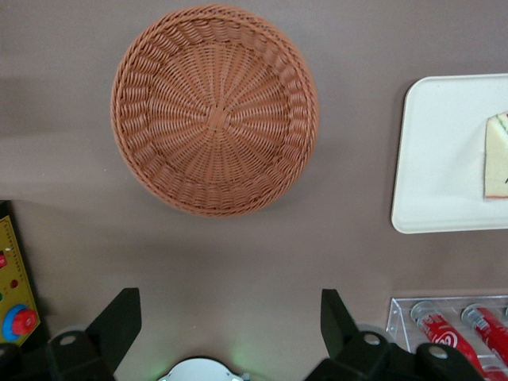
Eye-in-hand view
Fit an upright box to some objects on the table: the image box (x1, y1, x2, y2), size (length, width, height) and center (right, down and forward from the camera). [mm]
- brown wicker basket: [111, 5, 318, 217]; [280, 280, 61]; [-56, -106, 460] mm

